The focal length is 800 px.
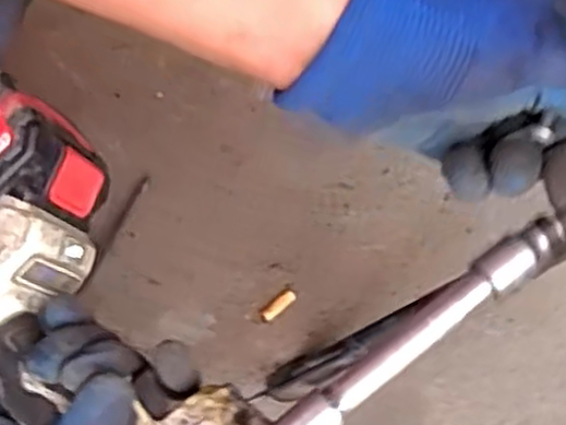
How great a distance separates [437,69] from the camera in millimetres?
291

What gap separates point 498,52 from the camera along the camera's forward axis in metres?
0.291

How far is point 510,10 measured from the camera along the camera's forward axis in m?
0.292

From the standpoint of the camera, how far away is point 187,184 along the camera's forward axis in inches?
25.27

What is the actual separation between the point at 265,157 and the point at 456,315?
0.359 m

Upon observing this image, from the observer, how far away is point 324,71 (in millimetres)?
296

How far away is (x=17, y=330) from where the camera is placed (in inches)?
14.48

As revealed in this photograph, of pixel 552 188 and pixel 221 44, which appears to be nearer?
pixel 221 44

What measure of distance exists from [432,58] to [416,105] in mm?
19

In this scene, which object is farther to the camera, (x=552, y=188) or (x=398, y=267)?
(x=398, y=267)

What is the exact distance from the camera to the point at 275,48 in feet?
0.975

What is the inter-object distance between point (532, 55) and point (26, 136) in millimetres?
214

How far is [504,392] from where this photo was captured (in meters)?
0.571

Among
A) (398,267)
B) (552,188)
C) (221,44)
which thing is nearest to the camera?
(221,44)

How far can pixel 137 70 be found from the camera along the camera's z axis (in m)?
0.688

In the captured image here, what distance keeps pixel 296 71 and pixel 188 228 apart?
0.335 m

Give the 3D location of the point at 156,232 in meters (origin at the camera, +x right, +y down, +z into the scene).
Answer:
(-0.097, 0.016, 0.616)

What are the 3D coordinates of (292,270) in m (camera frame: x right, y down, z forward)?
(0.007, 0.045, 0.616)

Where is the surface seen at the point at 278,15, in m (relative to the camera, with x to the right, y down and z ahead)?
(-0.002, -0.067, 0.293)

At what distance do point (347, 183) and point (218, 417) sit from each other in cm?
36.5

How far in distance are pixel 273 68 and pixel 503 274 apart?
124 millimetres

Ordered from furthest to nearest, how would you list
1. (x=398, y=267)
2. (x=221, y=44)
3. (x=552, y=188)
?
(x=398, y=267) → (x=552, y=188) → (x=221, y=44)
